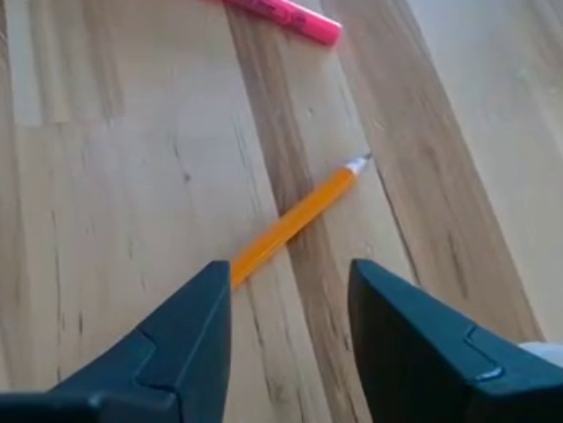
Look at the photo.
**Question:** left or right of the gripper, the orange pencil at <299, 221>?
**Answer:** right

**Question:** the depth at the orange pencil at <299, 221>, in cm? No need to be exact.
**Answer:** 19

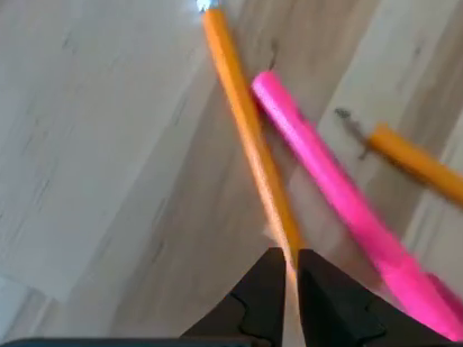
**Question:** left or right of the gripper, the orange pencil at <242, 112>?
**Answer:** left

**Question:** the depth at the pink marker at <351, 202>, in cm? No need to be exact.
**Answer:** 12

